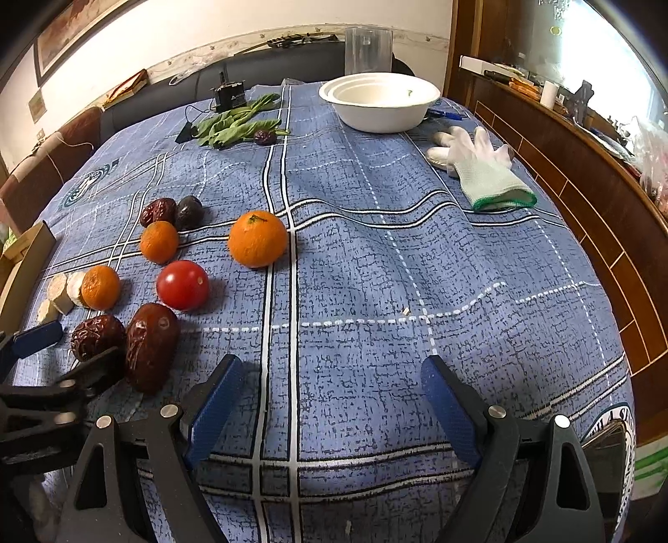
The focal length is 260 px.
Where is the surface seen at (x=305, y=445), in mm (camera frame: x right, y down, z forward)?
(-10, 64, 90)

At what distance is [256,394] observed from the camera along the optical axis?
10.7 centimetres

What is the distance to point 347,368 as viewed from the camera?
0.116 meters

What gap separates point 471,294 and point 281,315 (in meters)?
0.104

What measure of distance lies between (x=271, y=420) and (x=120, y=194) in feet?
1.039

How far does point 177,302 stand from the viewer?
0.120 metres

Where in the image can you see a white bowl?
(380, 100)

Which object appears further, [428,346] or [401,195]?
[401,195]

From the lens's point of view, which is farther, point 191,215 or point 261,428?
point 191,215

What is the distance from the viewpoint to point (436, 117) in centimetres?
30.6

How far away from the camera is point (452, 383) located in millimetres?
83

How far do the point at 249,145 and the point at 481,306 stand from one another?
0.937ft

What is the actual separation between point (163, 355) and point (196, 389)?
42mm

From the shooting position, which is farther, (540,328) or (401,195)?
(401,195)

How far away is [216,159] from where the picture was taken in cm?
21.0

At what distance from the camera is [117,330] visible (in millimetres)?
101

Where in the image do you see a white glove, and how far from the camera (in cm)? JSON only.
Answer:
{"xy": [480, 167], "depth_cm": 18.6}

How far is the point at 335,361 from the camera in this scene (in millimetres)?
119

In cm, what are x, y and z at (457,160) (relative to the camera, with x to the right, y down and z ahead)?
(11.8, -11.8, 19.4)
